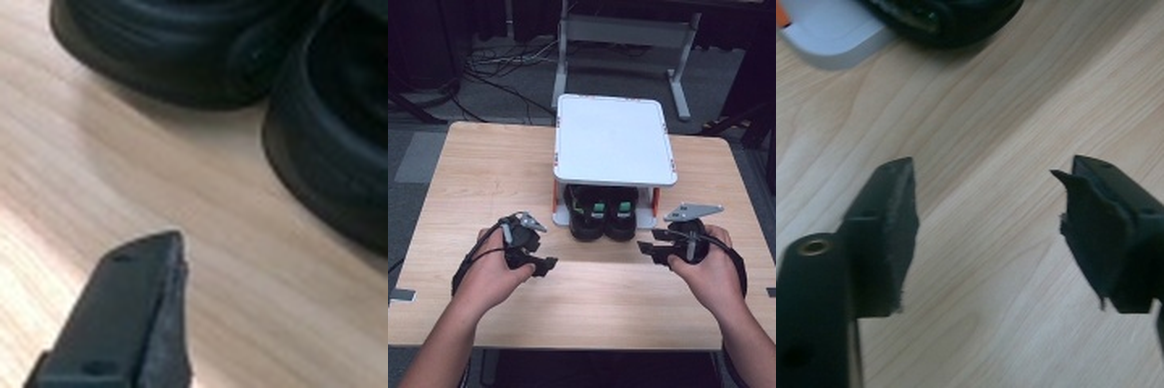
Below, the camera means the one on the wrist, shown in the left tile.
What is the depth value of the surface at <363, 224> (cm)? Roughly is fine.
20
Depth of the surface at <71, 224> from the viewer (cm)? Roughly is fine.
24
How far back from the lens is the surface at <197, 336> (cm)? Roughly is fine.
22
